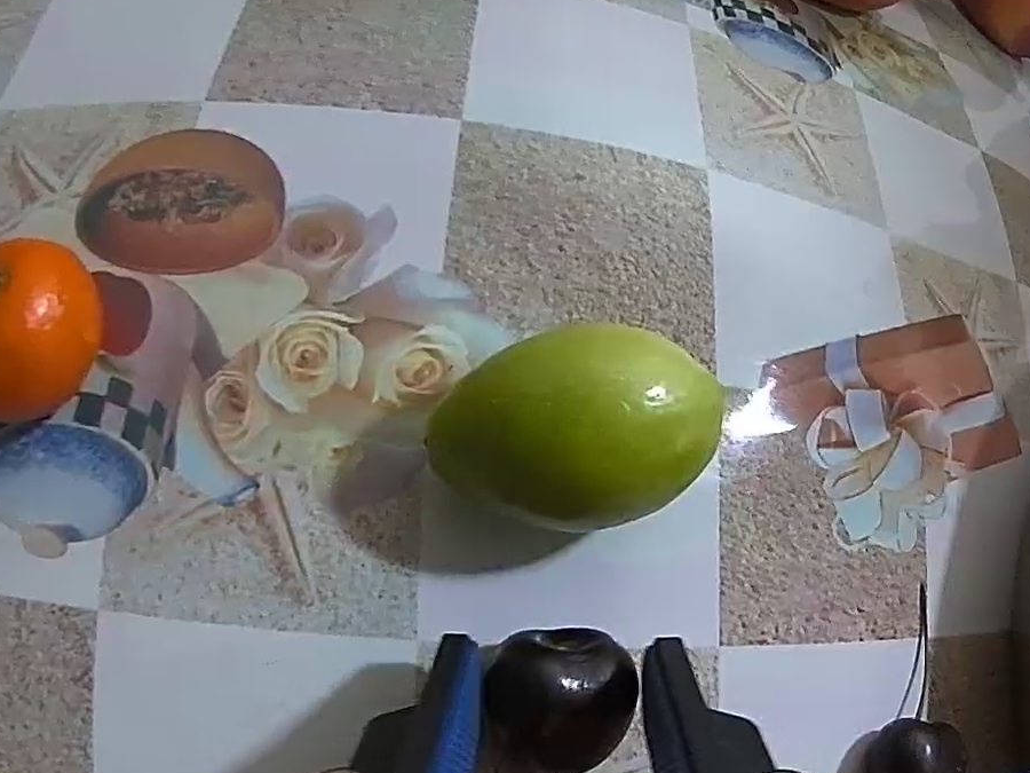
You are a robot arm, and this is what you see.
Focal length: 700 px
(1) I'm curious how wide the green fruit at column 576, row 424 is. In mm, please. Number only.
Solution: 48
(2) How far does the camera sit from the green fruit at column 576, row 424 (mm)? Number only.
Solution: 117
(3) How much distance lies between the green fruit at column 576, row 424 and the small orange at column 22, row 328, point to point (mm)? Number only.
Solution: 103
